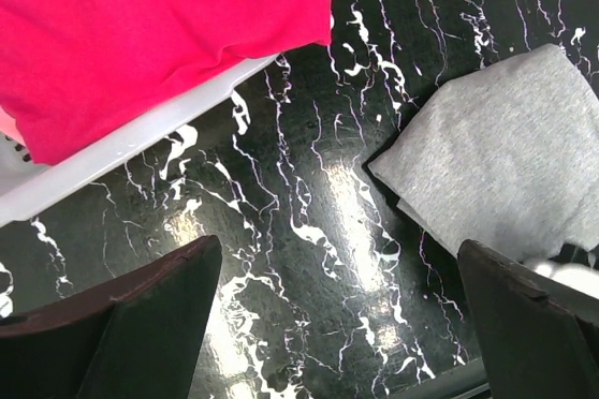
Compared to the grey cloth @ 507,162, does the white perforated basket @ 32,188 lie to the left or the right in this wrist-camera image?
Left

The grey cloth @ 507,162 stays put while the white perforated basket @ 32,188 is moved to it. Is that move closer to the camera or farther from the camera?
Farther

